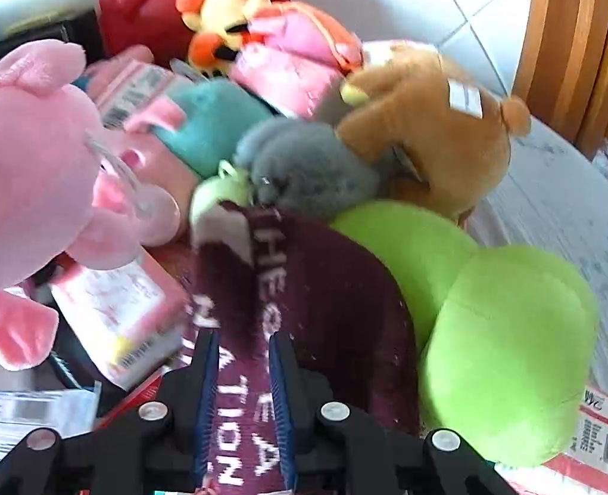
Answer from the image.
1. Pick the farther one: the brown bear seen at column 430, row 130 or the dark red scarf seen at column 300, row 297.
brown bear
2. Tell me the distance from the viewpoint to point column 237, row 13. [m]
0.388
3. Judge whether point column 198, row 43 lies more than 0.9 m away from the camera. Write 1 for yes and 0 for no.
0
